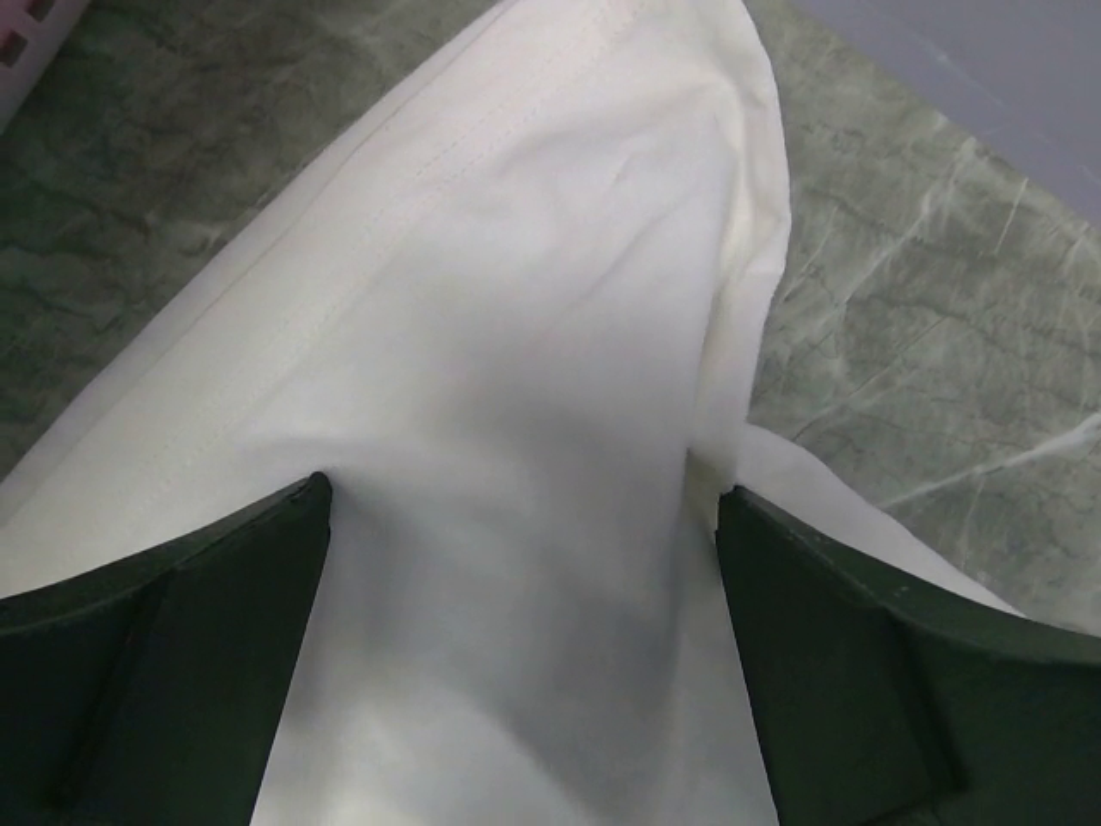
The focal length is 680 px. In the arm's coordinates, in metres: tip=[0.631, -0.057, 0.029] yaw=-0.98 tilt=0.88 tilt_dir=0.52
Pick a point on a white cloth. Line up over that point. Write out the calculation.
White cloth: at (491, 319)
Going straight down, the gripper lands at: (521, 497)
Gap right in the picture ≈ -0.008 m
Gap up in the picture ≈ 0.039 m
Picture right, in the arm's axes = (cos(yaw), sin(yaw)) = (cos(-0.98), sin(-0.98)) = (0.557, -0.830)
Picture up, in the arm's axes = (-sin(yaw), cos(yaw)) = (0.830, 0.557)
Move = gap right × picture right + gap up × picture up = -0.008 × (0.557, -0.830) + 0.039 × (0.830, 0.557) = (0.028, 0.028) m
Target = tip + move = (0.631, -0.057) + (0.028, 0.028) = (0.659, -0.029) m
Distance to move = √(0.028² + 0.028²) = 0.040 m
Lined up before moving (within 0.02 m)? 0.040 ≥ 0.02, so no
